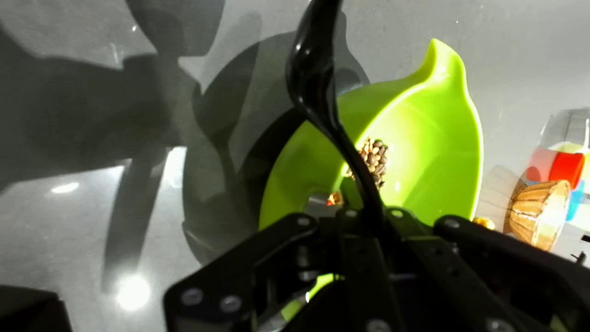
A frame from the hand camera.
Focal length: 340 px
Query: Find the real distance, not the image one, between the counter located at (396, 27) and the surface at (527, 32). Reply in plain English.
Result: The estimated distance from the surface at (527, 32) to the counter located at (396, 27) is 322 millimeters.
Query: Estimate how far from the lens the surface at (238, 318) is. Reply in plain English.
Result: The depth of the surface at (238, 318) is 86 millimeters.
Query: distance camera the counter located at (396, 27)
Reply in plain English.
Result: The distance from the camera to the counter located at (396, 27) is 290 millimeters.
